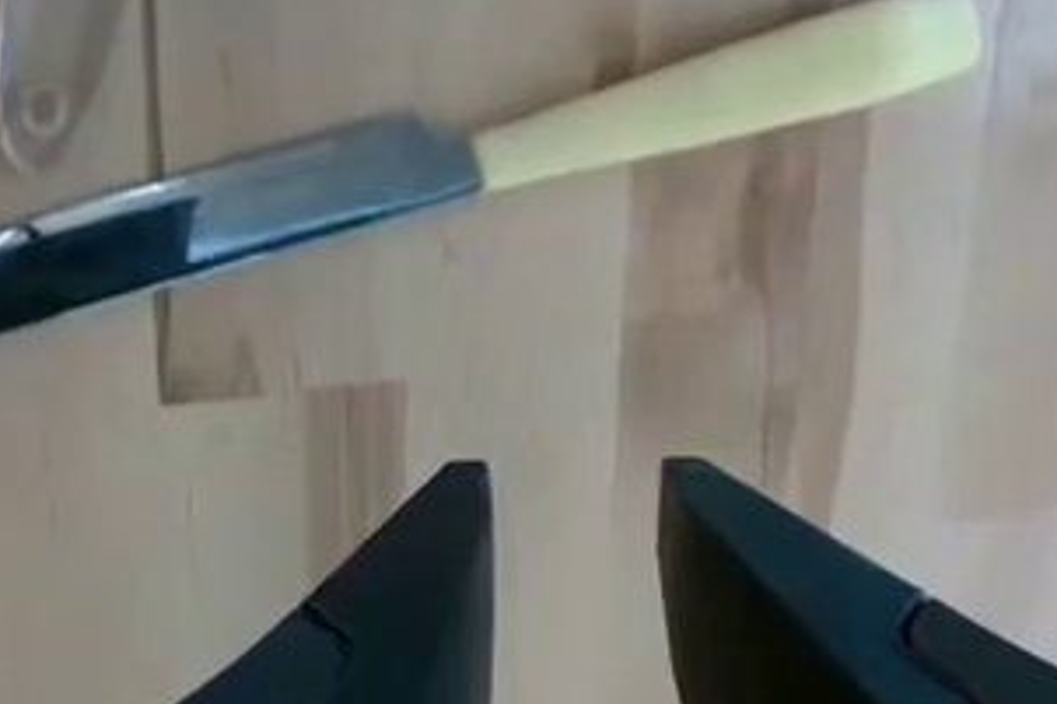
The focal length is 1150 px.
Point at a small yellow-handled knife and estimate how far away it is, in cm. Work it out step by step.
Position in the image: (155, 232)
Edges: (373, 122), (398, 216)
Apparent size = sqrt((398 - 373)^2 + (216 - 122)^2) = 97 px
Real size ≈ 1.6 cm
Depth = focal length * real size / apparent size = 1150 * 1.6 / 97 = 19.0 cm
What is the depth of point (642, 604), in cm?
24.1
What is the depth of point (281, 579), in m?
0.206
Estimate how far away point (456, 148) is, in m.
0.198
